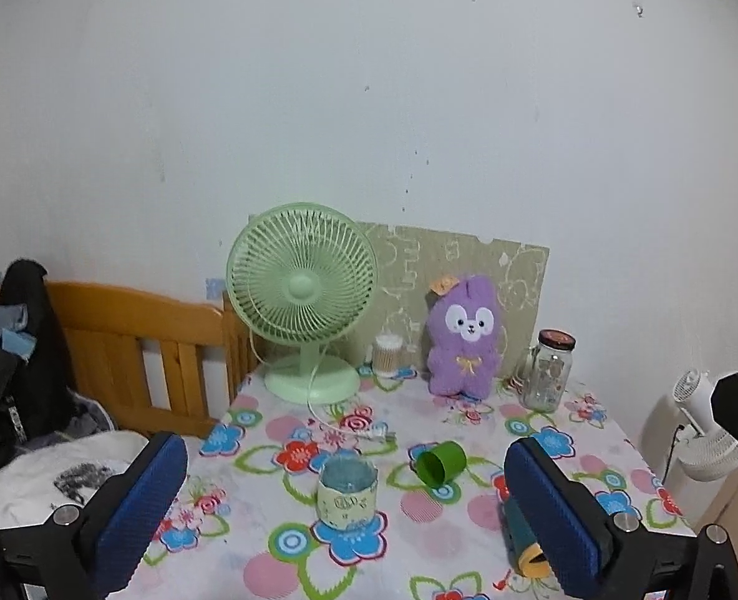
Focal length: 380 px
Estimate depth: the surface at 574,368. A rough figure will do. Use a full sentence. The scene depth at the surface at 574,368 is 77 cm.
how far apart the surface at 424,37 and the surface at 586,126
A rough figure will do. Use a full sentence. The Euclidean distance from the surface at 424,37 to the surface at 586,126 measures 36 cm.
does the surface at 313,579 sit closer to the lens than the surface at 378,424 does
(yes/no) Yes.
